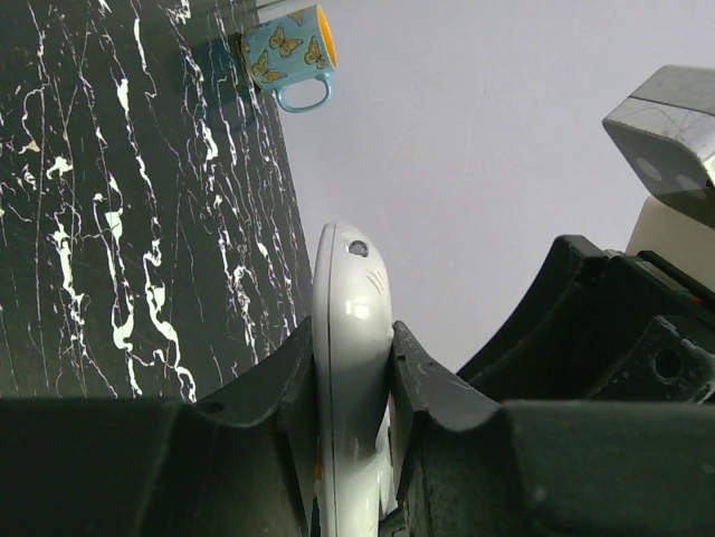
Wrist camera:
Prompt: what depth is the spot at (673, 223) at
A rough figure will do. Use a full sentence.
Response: The camera is separated from the spot at (673, 223) by 156 mm.

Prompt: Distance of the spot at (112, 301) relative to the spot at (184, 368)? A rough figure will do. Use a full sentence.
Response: Taking depth into account, the spot at (184, 368) and the spot at (112, 301) are 85 mm apart.

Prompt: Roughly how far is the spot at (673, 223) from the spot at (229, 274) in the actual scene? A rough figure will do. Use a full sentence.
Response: distance from the spot at (673, 223) to the spot at (229, 274) is roughly 376 mm

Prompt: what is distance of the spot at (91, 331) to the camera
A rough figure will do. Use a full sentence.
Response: The camera is separated from the spot at (91, 331) by 259 mm.

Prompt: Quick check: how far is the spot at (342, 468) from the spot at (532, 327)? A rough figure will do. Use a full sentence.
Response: In the real scene, the spot at (342, 468) and the spot at (532, 327) are separated by 92 mm, point to point.

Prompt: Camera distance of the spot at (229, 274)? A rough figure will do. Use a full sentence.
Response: The z-distance from the camera to the spot at (229, 274) is 440 mm.

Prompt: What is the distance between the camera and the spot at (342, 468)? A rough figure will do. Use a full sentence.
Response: The spot at (342, 468) lies at roughly 120 mm from the camera.

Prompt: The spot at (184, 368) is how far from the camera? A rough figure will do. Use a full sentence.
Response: The scene depth at the spot at (184, 368) is 340 mm.

